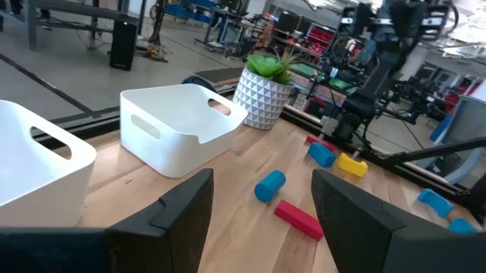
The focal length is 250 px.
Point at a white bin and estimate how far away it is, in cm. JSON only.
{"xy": [178, 133], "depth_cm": 31.6}
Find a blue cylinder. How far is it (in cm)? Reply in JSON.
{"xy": [267, 188], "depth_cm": 37.6}
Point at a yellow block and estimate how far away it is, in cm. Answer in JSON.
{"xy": [355, 167], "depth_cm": 58.1}
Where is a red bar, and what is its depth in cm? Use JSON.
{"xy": [289, 212], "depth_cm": 36.1}
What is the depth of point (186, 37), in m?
5.252
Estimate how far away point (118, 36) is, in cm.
306.5
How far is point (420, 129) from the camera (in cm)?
348.5
